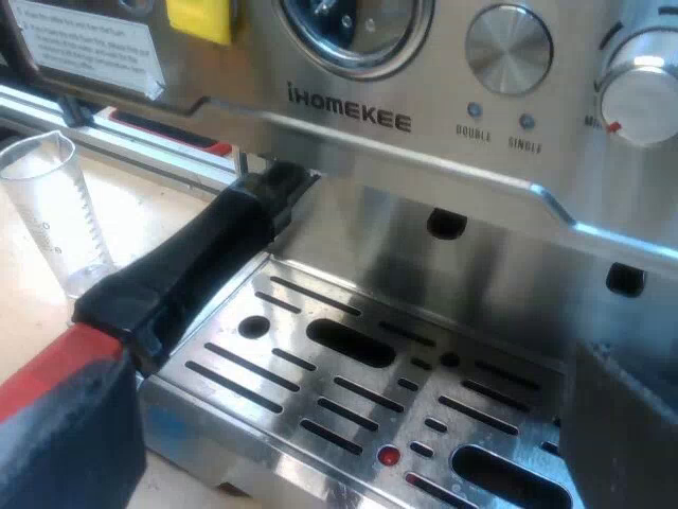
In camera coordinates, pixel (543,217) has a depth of 16 cm.
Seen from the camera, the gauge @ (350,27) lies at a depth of 16 cm.
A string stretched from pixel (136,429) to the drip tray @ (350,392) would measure 25 cm.
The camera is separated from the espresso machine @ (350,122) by 18 cm.
